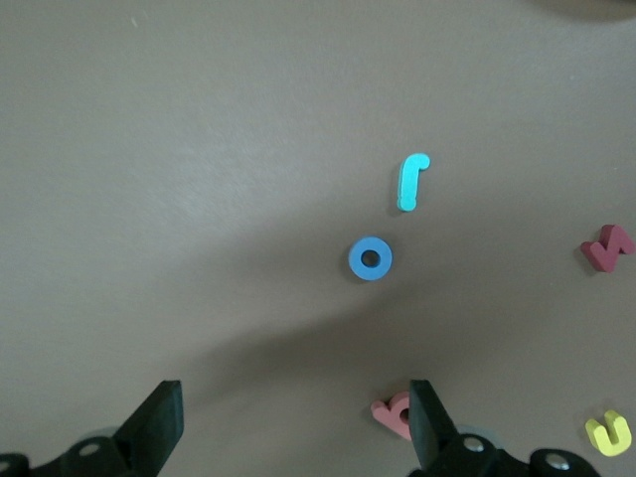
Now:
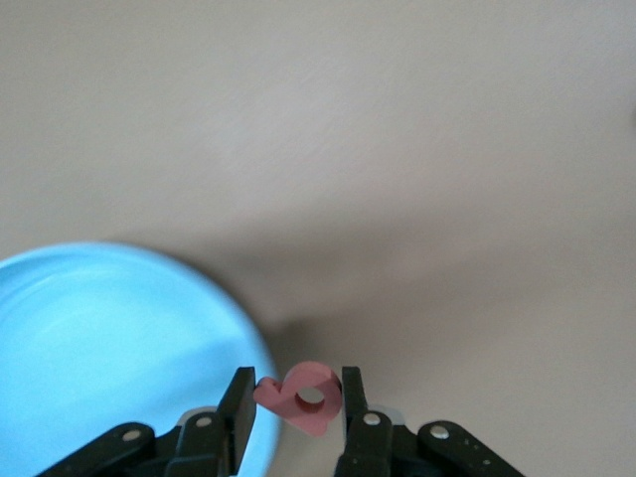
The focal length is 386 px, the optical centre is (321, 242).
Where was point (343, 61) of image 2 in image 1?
[8, 244]
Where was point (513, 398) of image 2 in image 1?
out of view
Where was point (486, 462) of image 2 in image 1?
on the gripper
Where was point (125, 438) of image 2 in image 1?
on the gripper
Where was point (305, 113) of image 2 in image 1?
out of view
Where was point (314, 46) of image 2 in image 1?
out of view
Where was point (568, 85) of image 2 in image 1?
[263, 240]
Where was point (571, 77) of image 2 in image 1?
[264, 231]
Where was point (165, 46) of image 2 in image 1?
out of view
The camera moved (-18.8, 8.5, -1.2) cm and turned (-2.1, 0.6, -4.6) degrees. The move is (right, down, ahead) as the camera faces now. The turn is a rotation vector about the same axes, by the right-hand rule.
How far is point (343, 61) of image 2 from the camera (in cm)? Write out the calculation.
Match in image 1: (8, 244)
Lens distortion: small
With the camera's turn undone = (8, 244) rotated by (2.1, -0.6, 4.6) degrees = (2, 204)
Parallax in x = 2 − 343 = -341 px
Pixels from centre = 2 − 321 = -319 px
Depth = (focal length × move right − pixels from centre × move ahead) ÷ parallax = (386 × (-18.8) − (-319) × (-1.2)) ÷ (-341) = (-7256.8 − 382.8) ÷ (-341) = -7639.6 ÷ (-341) = 22.4 cm
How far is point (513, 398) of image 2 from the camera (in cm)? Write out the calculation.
Match in image 1: out of view, so can't triangulate
Estimated depth ≈ 26.1 cm
